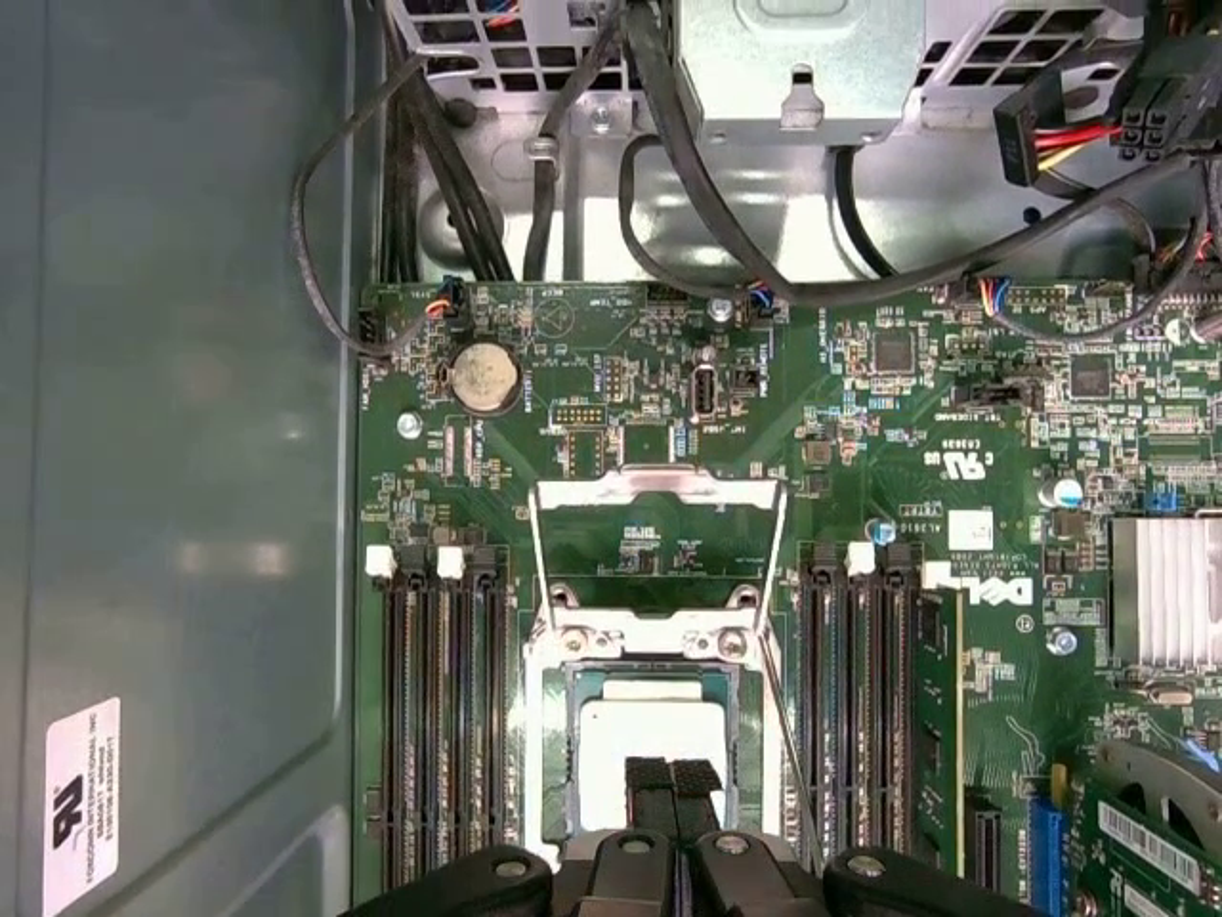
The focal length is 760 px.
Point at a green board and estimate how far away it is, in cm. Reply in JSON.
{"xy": [850, 405], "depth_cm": 22.6}
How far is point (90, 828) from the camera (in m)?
0.123
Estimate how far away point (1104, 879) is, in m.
0.189
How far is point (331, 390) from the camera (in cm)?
21.9
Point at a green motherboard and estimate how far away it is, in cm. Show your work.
Pixel: (948, 478)
Endpoints: (358, 589), (1150, 604)
Size in the image = sqrt((1150 - 358)**2 + (604 - 589)**2) = 792 px
Real size ~ 22.7 cm
Distance = focal length * real size / size in the image = 760 * 22.7 / 792 = 21.8 cm
